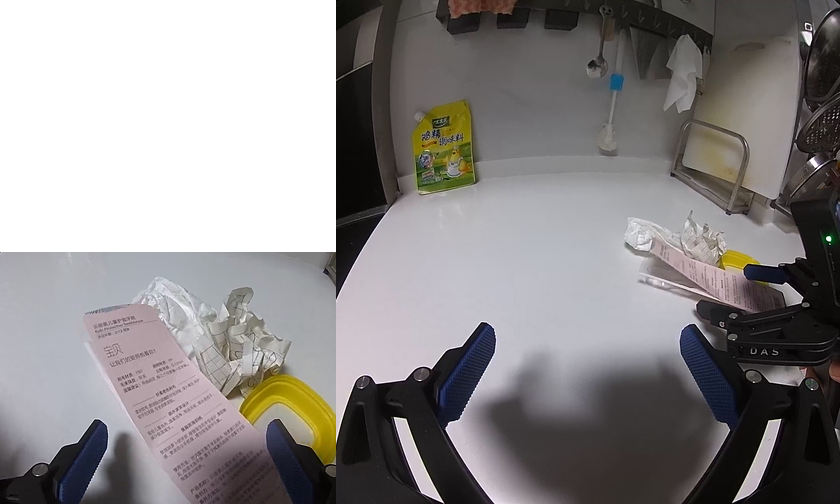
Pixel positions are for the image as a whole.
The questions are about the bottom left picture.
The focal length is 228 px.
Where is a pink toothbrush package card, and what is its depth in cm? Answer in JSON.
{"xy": [171, 408], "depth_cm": 12.4}
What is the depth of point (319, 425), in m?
0.14
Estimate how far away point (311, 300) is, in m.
0.28
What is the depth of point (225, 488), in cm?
10.5
